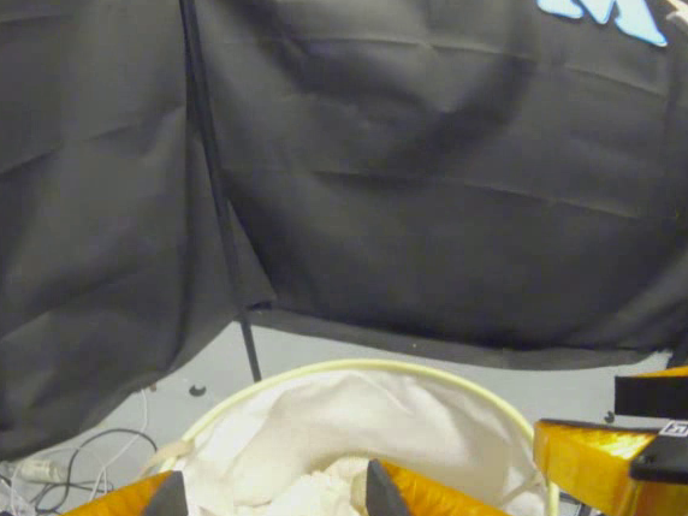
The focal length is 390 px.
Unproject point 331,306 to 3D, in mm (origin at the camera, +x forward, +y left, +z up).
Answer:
(885, 28, -126)

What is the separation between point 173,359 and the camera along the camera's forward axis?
0.74 metres

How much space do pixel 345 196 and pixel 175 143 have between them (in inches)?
14.03

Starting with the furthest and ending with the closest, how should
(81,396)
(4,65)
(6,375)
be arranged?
(81,396)
(6,375)
(4,65)

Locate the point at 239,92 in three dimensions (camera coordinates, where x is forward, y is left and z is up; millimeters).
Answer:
(730, 203, 407)

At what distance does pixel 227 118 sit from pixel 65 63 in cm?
37.6

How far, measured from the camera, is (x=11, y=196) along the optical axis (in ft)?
1.47

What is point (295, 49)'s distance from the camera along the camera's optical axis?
673 millimetres

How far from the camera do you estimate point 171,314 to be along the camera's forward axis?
0.71 m

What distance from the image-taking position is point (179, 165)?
2.131 ft

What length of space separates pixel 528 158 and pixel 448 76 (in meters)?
0.23

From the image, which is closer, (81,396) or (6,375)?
(6,375)

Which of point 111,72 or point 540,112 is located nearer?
point 111,72

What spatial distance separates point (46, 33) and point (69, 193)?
349mm

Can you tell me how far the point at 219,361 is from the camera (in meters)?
0.75

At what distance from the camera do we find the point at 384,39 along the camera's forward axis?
0.64 metres

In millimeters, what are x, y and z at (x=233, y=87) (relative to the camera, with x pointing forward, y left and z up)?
(727, 216, 422)

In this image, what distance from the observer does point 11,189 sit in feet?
1.46

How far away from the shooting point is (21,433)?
19.87 inches

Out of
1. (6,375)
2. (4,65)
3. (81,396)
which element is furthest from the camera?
(81,396)

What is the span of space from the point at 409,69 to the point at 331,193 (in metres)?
0.33

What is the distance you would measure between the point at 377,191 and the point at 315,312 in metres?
0.35

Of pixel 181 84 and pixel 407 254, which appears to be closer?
pixel 181 84
